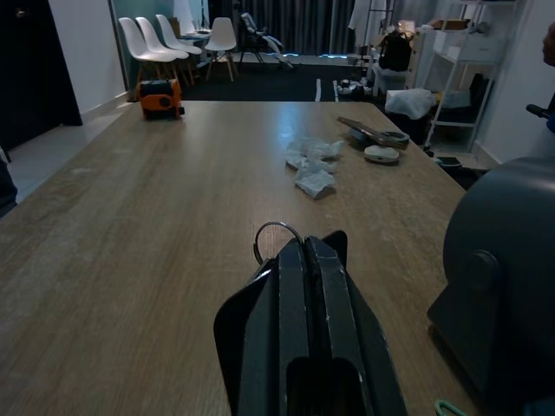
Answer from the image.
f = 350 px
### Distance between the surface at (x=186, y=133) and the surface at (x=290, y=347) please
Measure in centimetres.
Close to 72.4 centimetres.

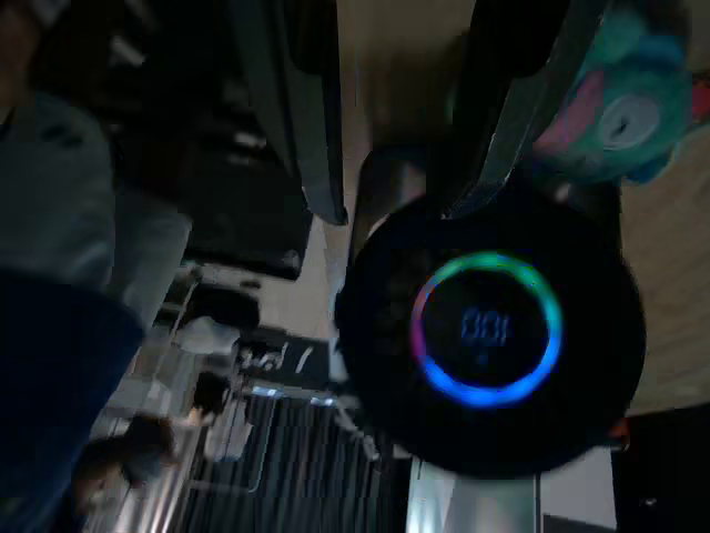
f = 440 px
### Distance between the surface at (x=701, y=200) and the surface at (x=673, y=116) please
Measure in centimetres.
Close to 14.6 centimetres.

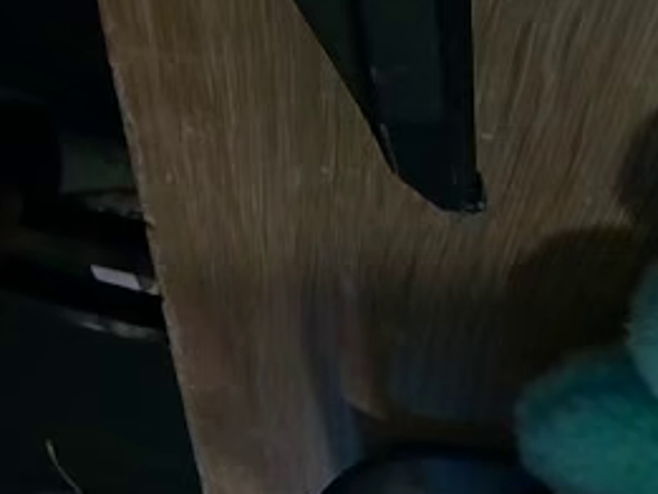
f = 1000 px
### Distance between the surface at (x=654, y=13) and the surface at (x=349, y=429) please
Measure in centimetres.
Close to 12.3 centimetres.

